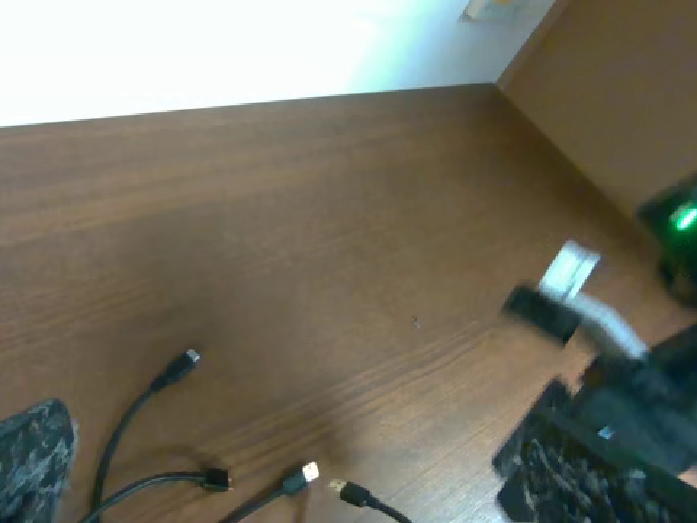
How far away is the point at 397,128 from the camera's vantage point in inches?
29.16

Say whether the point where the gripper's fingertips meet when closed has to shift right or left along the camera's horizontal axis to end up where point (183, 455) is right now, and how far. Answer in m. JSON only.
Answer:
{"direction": "left", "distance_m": 0.118}

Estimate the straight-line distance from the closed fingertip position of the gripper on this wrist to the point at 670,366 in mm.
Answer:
255

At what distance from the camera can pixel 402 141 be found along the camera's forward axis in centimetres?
72.5

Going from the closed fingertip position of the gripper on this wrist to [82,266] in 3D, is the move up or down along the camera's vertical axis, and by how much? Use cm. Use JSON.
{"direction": "up", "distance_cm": 2.9}

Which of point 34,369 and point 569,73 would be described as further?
point 569,73

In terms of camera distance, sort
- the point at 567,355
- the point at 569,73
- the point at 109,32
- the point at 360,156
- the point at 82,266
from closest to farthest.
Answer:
1. the point at 82,266
2. the point at 109,32
3. the point at 567,355
4. the point at 360,156
5. the point at 569,73

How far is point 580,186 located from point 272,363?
691 millimetres

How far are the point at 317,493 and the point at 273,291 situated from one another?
0.19 metres

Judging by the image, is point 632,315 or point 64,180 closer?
point 64,180

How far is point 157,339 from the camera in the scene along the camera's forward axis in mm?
396

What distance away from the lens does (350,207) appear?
593 mm

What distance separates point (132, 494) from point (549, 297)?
0.31m

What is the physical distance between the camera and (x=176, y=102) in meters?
0.56

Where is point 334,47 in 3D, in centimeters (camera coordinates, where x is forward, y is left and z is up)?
(64.4, 2.0, 29.3)

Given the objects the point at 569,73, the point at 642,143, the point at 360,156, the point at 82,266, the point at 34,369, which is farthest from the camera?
the point at 569,73

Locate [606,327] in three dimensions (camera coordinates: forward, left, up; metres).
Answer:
(0.280, -0.145, -0.038)

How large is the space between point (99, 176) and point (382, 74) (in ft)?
1.55

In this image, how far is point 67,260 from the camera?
0.40 metres

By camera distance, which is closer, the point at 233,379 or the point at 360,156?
the point at 233,379

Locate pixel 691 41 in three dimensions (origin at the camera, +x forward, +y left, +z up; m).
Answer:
(0.760, -0.520, 0.335)

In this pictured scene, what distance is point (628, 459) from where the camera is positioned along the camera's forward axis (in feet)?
0.25

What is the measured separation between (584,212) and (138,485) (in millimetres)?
773

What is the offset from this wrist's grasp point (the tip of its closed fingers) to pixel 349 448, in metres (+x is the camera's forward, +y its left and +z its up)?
(0.318, -0.009, -0.129)

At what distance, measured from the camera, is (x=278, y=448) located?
0.39m

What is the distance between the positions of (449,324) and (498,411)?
0.340 feet

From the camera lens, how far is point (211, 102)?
59.2 centimetres
